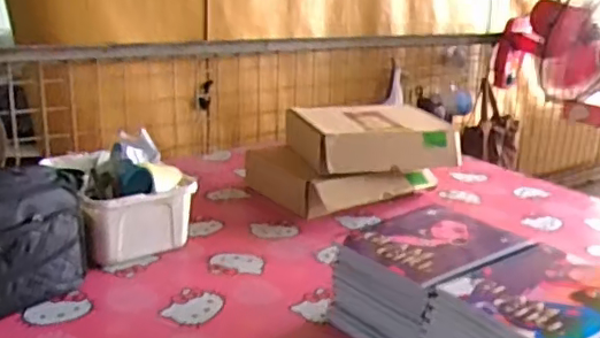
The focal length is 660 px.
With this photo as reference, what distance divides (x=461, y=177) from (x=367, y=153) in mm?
329

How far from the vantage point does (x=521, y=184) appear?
1.36m

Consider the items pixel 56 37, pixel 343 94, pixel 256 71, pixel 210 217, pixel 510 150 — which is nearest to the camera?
pixel 210 217

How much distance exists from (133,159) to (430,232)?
48.7 cm

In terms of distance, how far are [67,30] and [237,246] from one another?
0.60m

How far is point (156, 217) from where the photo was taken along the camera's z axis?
0.97 meters

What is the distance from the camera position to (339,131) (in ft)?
3.78

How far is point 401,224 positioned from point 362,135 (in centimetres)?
33.9

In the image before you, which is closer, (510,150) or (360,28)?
(360,28)

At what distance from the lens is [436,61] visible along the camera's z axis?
6.379ft

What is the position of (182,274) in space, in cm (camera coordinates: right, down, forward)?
(-16.5, 14.8, 94.3)

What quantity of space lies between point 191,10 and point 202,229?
2.009 ft

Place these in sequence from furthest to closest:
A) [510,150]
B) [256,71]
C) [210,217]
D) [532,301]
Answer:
[510,150] > [256,71] > [210,217] > [532,301]

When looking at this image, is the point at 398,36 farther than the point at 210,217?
Yes

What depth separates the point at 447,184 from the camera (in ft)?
4.35

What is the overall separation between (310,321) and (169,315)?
17.5 cm

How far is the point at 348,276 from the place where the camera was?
2.585 feet

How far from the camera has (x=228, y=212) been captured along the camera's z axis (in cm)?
115.1

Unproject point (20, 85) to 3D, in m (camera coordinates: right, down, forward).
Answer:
(-0.531, -0.159, 1.286)

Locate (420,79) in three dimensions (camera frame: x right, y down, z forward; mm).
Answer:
(353, -262, 1912)

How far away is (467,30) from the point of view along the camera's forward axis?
6.736ft

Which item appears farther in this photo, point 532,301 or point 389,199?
point 389,199

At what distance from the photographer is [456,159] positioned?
4.015 feet
